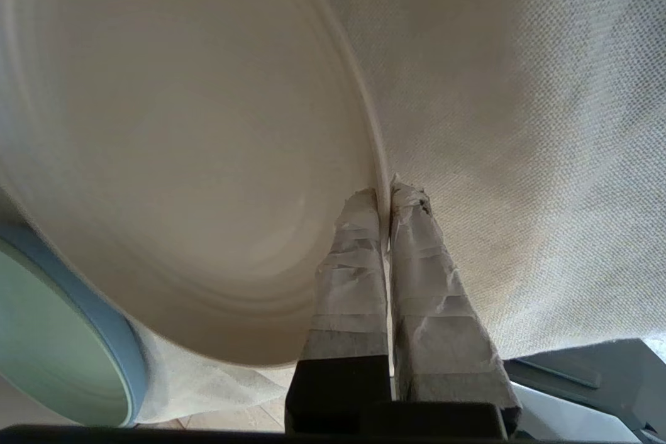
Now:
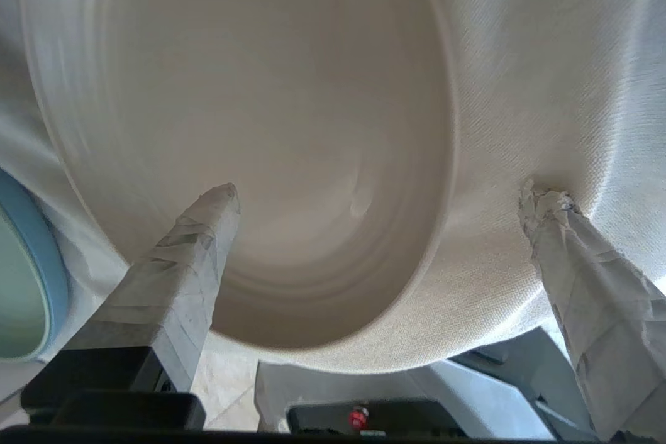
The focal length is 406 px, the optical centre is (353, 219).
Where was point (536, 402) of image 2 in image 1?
[642, 431]
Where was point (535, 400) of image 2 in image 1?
[641, 429]
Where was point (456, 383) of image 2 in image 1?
[548, 414]
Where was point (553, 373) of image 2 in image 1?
[657, 393]
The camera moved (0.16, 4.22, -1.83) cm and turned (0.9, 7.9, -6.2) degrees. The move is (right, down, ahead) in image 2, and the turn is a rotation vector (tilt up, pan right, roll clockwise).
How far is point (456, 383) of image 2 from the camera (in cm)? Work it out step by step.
Match in image 1: (548, 414)
Lens distortion: small
With the camera's turn undone = (548, 414) rotated by (-0.9, -7.9, 6.2) degrees = (463, 428)
Shift in y = 428 - 383 = 45 px
Pixels from centre = 428 - 219 = 209 px
Depth = (focal length * move down - pixels from centre * move ahead) / shift = (406 * 4.22 - 209 * (-1.83)) / 45 = (1713.32 - (-382.47)) / 45 = 2095.79 / 45 = 46.6 cm
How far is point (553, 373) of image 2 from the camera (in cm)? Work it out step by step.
Match in image 1: (657, 393)
Lens distortion: small
With the camera's turn undone = (657, 393) rotated by (-0.9, -7.9, 6.2) degrees = (561, 412)
Shift in y = 412 - 373 = 39 px
Pixels from centre = 412 - 219 = 193 px
Depth = (focal length * move down - pixels from centre * move ahead) / shift = (406 * 4.22 - 193 * (-1.83)) / 39 = (1713.32 - (-353.19)) / 39 = 2066.51 / 39 = 53.0 cm
